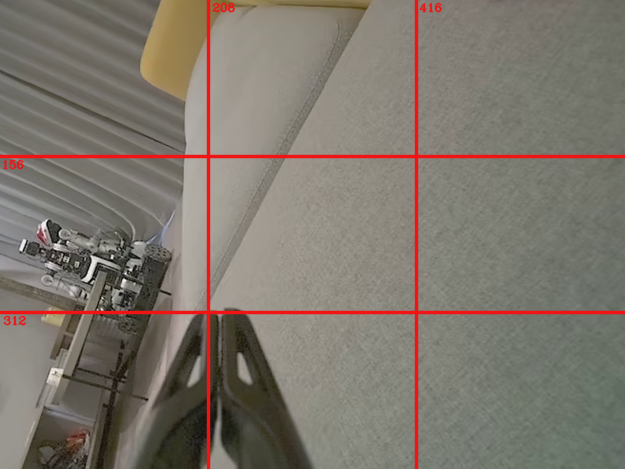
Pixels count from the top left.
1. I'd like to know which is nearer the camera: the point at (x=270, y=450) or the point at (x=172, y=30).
The point at (x=270, y=450)
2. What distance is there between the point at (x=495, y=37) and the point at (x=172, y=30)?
2645mm
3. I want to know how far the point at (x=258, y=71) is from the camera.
925mm
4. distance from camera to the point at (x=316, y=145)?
413mm
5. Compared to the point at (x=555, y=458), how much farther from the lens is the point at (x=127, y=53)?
3170mm
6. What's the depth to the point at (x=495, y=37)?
256mm
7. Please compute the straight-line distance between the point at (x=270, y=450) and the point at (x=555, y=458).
136mm
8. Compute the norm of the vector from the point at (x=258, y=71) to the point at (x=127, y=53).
2906mm
